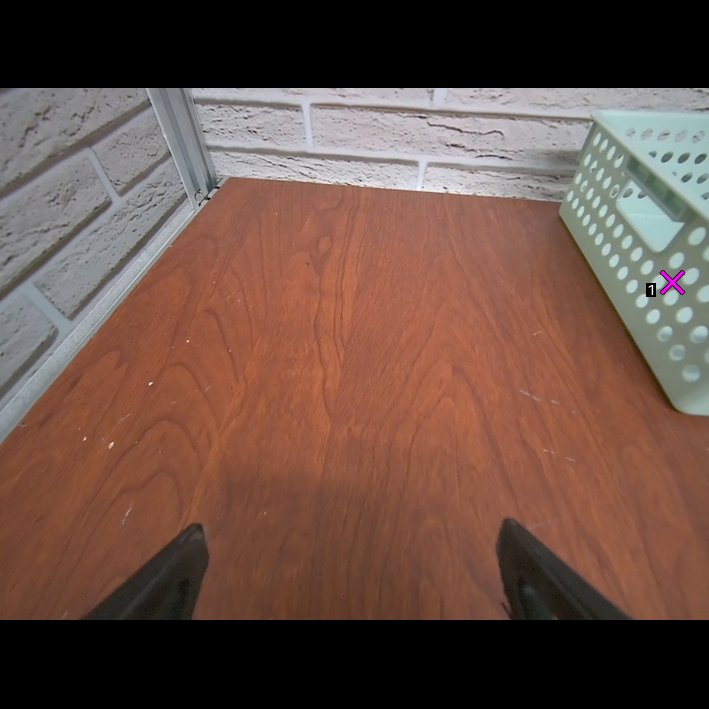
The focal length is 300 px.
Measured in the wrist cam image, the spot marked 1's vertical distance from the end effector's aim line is 45mm up.
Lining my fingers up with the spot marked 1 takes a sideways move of 197mm right.
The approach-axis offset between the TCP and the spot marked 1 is 123mm.
